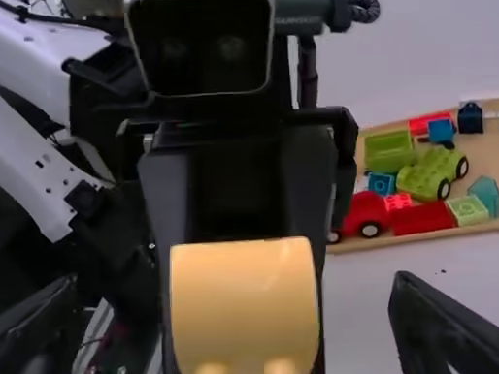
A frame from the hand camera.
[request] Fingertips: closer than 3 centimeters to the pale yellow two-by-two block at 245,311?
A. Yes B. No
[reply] A. Yes
